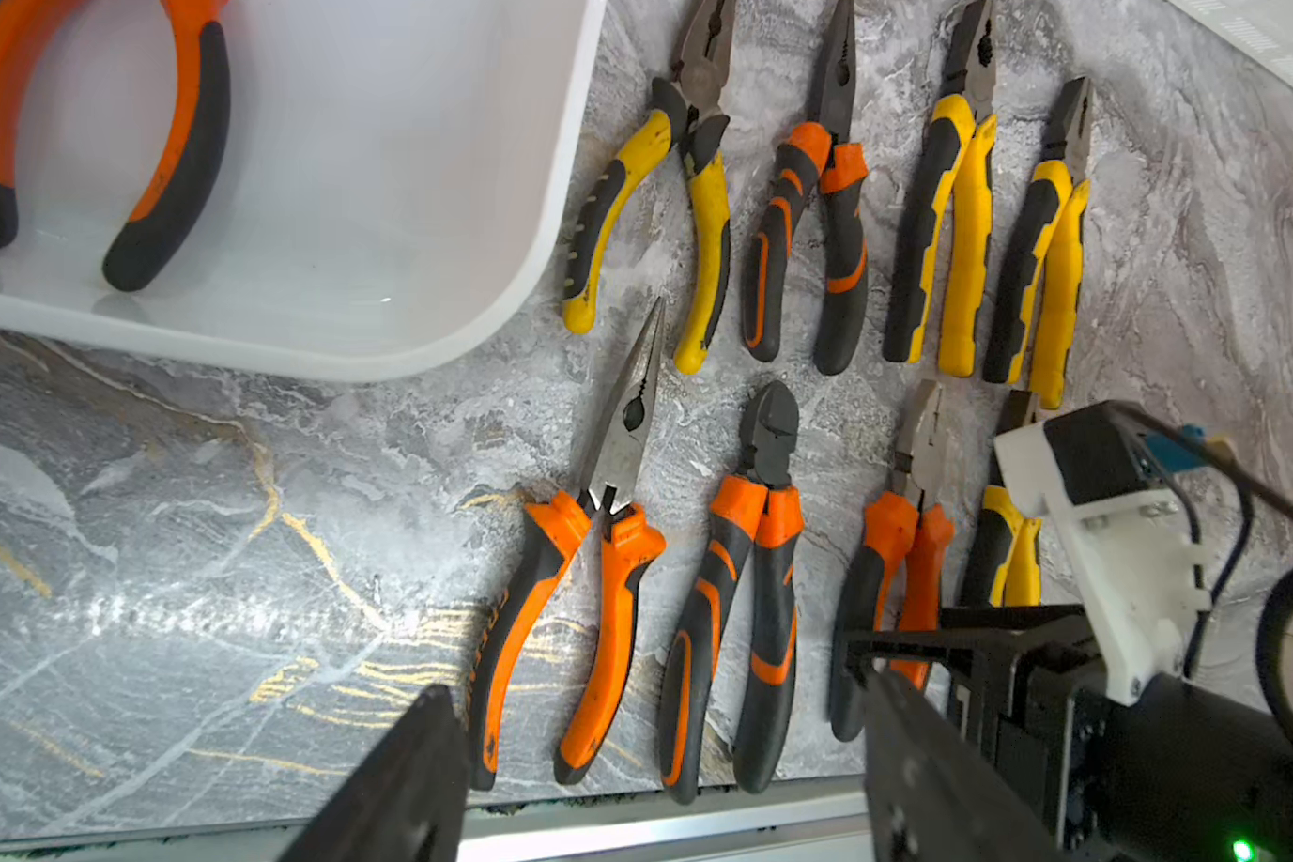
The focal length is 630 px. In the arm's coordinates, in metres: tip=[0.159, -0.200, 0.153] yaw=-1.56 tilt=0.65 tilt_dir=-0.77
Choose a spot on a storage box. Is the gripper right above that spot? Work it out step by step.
Storage box: pixel (464, 59)
Spot straight below the gripper: (474, 490)
Error right in the image ≈ -0.003 m
Error up in the image ≈ 0.138 m
Image right, in the arm's axes = (cos(yaw), sin(yaw)) = (cos(-1.56), sin(-1.56)) = (0.011, -1.000)
Image up, in the arm's axes = (-sin(yaw), cos(yaw)) = (1.000, 0.011)
Move = error right × image right + error up × image up = -0.003 × (0.011, -1.000) + 0.138 × (1.000, 0.011) = (0.138, 0.005) m
New position = tip + move = (0.159, -0.200) + (0.138, 0.005) = (0.297, -0.195) m
Distance to move = √(0.138² + 0.005²) = 0.138 m
Lined up (within 0.02 m)? 0.138 ≥ 0.02, so no
